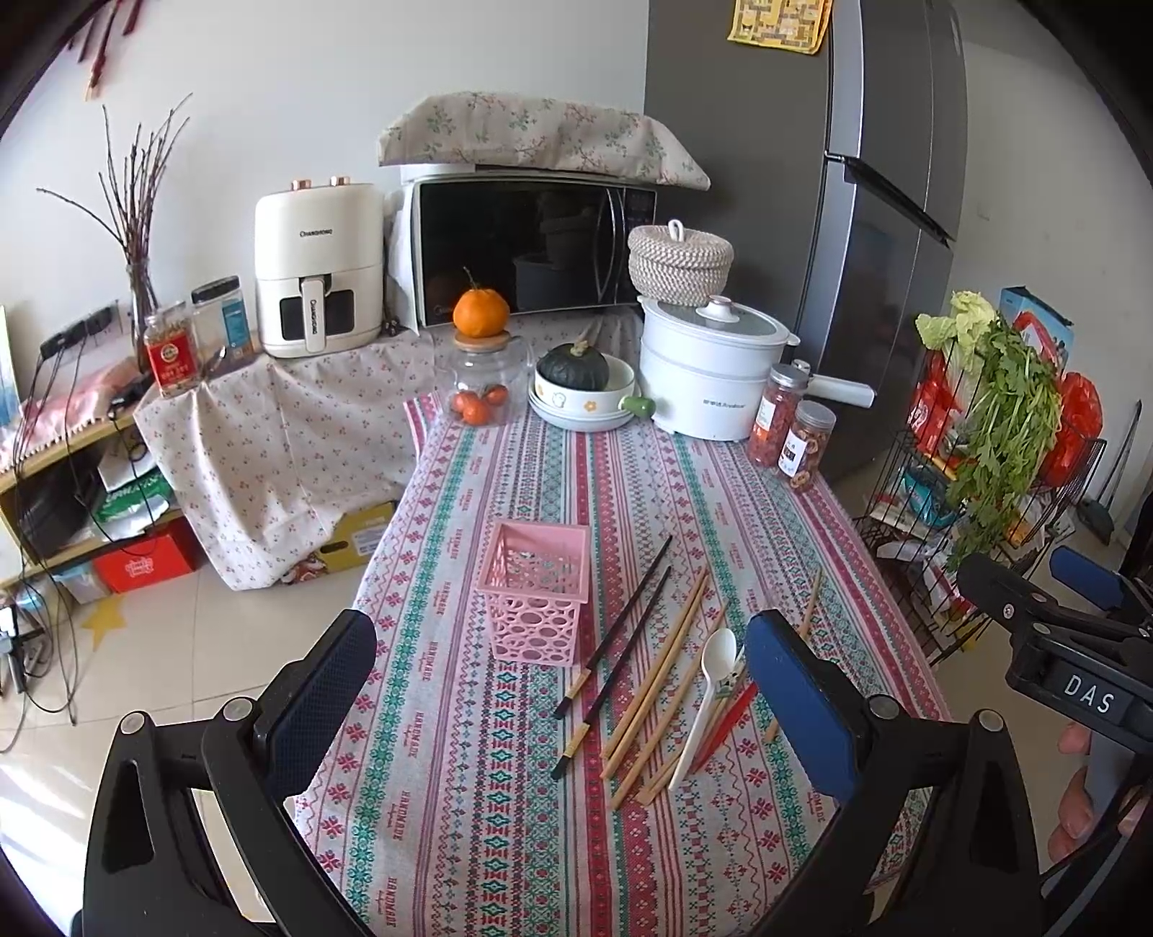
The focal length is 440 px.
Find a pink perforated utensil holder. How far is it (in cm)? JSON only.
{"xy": [534, 571], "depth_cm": 38.1}
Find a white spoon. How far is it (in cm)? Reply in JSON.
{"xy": [718, 662], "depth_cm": 36.1}
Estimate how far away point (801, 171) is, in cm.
58.0
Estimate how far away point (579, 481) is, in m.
0.568
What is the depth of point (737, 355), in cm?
55.5
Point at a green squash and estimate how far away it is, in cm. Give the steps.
Position in the image: (574, 365)
Endpoints: (537, 365), (608, 365)
Apparent size = 608 − 537 = 71 px
Physical size ≈ 10.5 cm
Depth = focal length × physical size / apparent size = 440 × 10.5 / 71 = 65.1 cm
